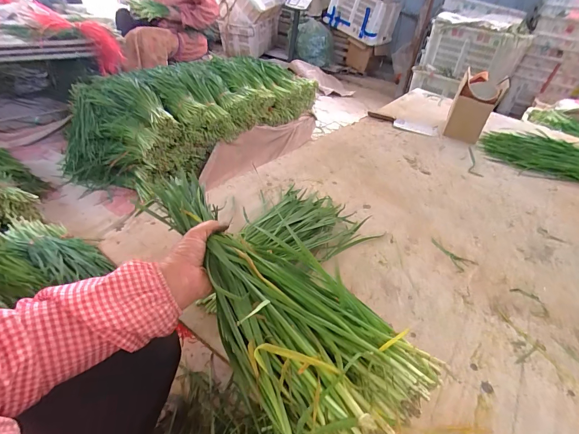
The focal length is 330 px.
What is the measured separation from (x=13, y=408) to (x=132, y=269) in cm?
14.4

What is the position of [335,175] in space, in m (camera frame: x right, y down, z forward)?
(0.135, -0.122, 0.950)

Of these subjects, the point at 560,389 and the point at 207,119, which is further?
the point at 207,119

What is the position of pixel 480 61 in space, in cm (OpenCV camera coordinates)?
(127.3, -103.8, 217.4)

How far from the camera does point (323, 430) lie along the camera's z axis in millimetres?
281

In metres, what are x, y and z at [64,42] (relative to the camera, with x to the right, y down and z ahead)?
(-1.000, -0.778, 1.453)

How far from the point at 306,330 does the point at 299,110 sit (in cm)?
160.7

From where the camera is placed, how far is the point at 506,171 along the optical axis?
3.603 ft

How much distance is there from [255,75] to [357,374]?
62.35 inches

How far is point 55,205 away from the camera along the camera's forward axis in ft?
3.96

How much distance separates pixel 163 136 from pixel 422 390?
1.19 meters

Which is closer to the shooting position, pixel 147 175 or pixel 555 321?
pixel 555 321

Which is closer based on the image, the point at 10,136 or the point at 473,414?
the point at 473,414

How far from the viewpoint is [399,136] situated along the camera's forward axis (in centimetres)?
124.6

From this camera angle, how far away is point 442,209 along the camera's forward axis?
2.863 ft

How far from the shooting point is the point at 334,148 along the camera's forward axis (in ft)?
3.48

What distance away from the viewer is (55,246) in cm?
90.0

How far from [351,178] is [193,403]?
70.3 centimetres

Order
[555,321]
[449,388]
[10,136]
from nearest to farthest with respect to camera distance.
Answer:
[449,388], [555,321], [10,136]

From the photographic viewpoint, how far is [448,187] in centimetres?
98.1

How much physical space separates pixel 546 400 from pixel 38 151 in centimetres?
191.7

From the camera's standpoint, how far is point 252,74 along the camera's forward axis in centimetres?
162.5

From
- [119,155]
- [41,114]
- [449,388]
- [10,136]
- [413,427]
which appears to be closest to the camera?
[413,427]
